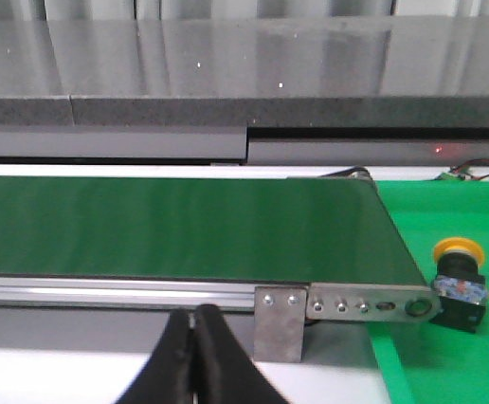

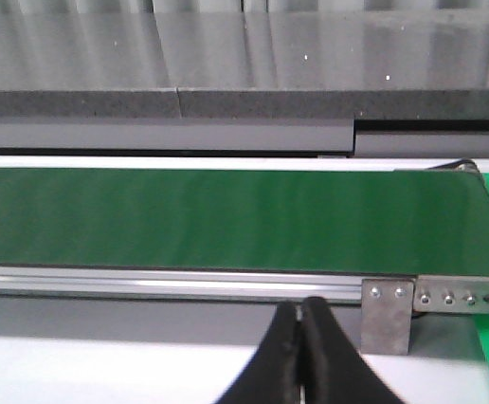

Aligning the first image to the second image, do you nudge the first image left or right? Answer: right
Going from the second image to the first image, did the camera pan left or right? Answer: right
